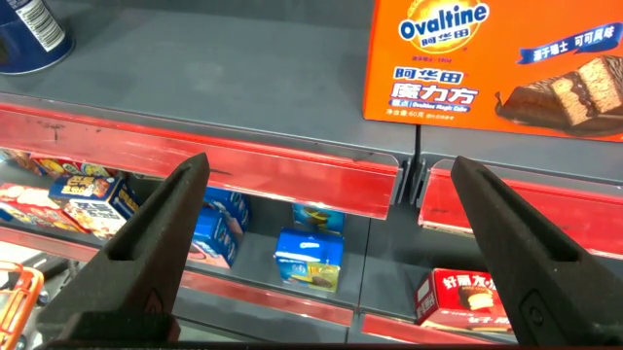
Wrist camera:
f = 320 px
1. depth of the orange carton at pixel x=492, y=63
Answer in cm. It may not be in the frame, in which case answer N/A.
17.4 cm.
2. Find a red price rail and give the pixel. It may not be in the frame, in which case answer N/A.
x=242, y=146
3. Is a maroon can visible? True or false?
False.
